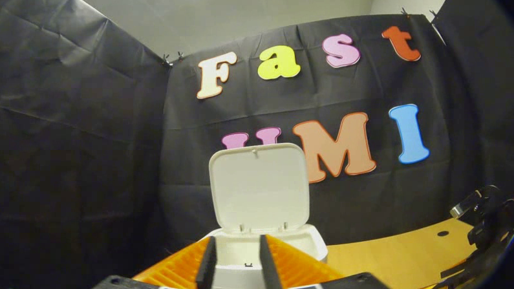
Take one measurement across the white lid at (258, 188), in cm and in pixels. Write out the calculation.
Actual size ≈ 19.2 cm
Edge pixels: (211, 193), (308, 183)
Size in pixels = √((308 − 211)² + (193 − 183)²) = 98 px
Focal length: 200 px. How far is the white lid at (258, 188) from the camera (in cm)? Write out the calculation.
Depth = focal length × actual size / size in pixels = 200 × 19.2 / 98 = 39.2 cm
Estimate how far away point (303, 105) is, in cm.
90.2
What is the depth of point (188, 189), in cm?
107.0
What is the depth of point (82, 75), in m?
0.615
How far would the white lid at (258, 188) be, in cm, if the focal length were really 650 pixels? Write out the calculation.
Depth = focal length × actual size / size in pixels = 650 × 19.2 / 98 = 127.3 cm
